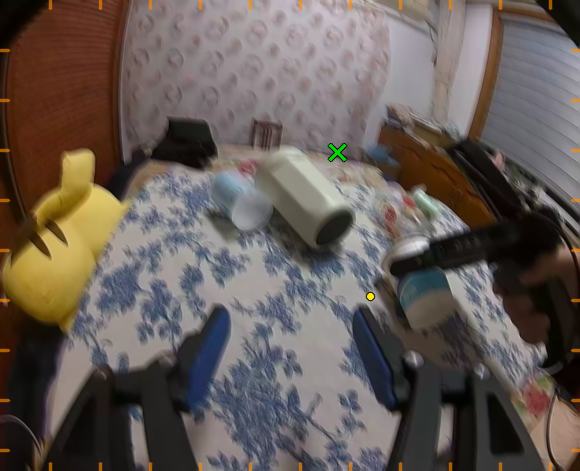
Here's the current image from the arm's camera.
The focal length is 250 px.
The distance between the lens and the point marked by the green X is 217.2 cm.
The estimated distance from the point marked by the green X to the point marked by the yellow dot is 213.1 cm.
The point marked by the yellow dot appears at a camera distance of 24.9 cm.
